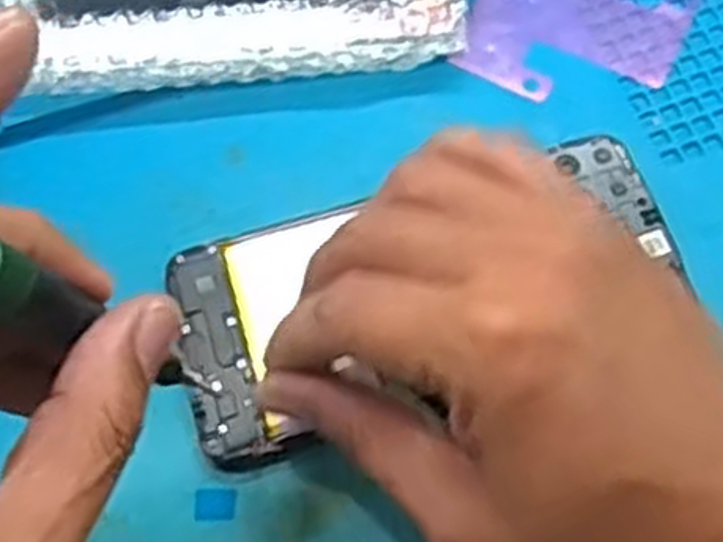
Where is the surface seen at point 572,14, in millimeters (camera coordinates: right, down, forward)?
(80, -97, 414)

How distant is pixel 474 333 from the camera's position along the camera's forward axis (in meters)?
0.255

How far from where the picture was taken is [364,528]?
0.337 meters

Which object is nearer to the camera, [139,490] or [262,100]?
[139,490]

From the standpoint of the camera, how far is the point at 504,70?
0.404 m

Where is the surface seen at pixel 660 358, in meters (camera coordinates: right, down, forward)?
(0.070, 0.020, 0.268)

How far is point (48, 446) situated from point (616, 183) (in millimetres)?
211

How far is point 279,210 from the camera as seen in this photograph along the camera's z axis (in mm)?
377

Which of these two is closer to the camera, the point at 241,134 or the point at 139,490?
the point at 139,490

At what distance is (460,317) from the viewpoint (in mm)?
258

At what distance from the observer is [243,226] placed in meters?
0.375

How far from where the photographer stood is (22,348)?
268 mm

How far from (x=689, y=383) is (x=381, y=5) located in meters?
0.189

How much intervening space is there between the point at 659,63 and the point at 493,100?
0.208 feet

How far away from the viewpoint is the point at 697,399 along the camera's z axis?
0.884 ft

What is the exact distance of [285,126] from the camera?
390 mm

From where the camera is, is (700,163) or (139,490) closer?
(139,490)

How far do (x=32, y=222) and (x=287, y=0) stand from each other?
173mm

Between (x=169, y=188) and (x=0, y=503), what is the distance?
17.3cm

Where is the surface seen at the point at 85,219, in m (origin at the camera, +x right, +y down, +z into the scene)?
(-0.093, -0.018, 0.380)

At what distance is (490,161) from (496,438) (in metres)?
0.081
